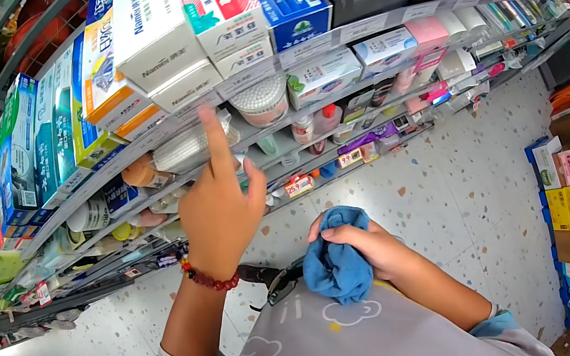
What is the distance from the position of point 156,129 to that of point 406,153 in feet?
4.611

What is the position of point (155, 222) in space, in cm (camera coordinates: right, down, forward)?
(-28.9, 9.7, 51.8)

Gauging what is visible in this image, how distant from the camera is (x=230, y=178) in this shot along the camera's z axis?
0.872ft

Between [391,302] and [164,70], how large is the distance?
1.090 feet

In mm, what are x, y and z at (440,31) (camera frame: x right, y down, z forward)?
(233, -228, 299)

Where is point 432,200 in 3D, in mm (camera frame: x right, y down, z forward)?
(837, 126, 1310)

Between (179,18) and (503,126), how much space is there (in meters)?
1.904

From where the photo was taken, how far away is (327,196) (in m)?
1.380

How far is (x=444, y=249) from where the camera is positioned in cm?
124.8

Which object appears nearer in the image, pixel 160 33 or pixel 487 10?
pixel 160 33

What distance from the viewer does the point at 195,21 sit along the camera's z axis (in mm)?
149

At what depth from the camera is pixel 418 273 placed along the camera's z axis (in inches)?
11.29

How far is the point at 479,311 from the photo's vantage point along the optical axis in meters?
0.266

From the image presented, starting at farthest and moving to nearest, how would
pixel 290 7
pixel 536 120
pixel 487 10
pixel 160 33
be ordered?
pixel 536 120 > pixel 487 10 > pixel 290 7 > pixel 160 33

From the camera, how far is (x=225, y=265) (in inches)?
11.11

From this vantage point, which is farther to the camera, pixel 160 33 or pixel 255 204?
pixel 255 204

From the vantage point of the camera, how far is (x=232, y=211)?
279 millimetres

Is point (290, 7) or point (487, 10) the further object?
point (487, 10)

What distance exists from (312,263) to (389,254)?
9.8 cm

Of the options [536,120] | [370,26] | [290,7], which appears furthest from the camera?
[536,120]

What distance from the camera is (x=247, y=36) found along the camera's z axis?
16.8 centimetres

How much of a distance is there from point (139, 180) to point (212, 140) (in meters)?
0.143

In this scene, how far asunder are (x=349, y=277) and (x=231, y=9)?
283 millimetres
